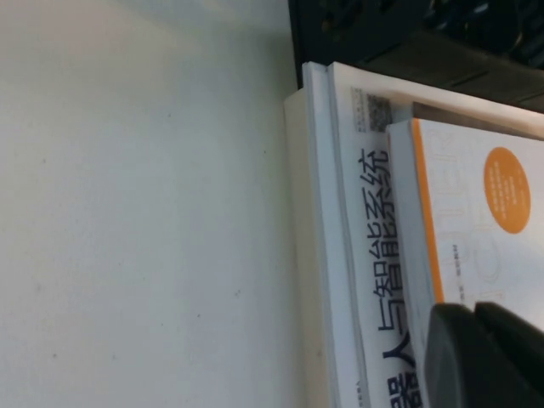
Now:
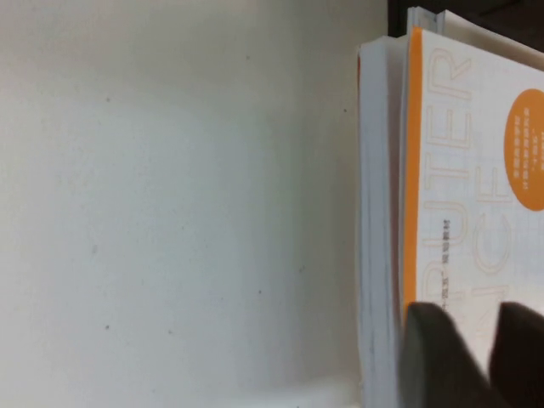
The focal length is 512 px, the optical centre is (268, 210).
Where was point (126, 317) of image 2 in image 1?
[71, 347]
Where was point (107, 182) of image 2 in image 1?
[47, 231]
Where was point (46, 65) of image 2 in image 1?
out of view
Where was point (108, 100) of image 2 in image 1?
[45, 162]
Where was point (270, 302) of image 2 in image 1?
[208, 325]
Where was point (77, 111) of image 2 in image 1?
[18, 173]
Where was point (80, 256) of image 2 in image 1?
[26, 296]
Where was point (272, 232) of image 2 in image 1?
[205, 263]
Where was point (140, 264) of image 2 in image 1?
[82, 300]
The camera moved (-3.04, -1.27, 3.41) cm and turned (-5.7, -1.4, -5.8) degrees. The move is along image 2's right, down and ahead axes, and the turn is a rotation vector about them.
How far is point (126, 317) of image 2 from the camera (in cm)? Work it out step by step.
Same point in image 1: (71, 347)
Lens distortion: small
With the camera's turn undone = (71, 347) rotated by (5.7, 1.4, 5.8) degrees = (79, 274)
Shift in x = 79 − 126 = -47 px
Pixels from centre = 79 − 268 = -189 px
Depth = (focal length × move right − pixels from centre × move ahead) ÷ shift = (512 × (-3.04) − (-189) × 3.41) ÷ (-47) = (-1556.48 − (-644.49)) ÷ (-47) = -911.99 ÷ (-47) = 19.4 cm
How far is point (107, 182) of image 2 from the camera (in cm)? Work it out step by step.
Same point in image 1: (47, 231)
Lens distortion: small
With the camera's turn undone = (47, 231) rotated by (5.7, 1.4, 5.8) degrees = (63, 158)
Shift in x = 63 − 107 = -44 px
Pixels from centre = 63 − 268 = -205 px
Depth = (focal length × move right − pixels from centre × move ahead) ÷ shift = (512 × (-3.04) − (-205) × 3.41) ÷ (-44) = (-1556.48 − (-699.05)) ÷ (-44) = -857.43 ÷ (-44) = 19.5 cm
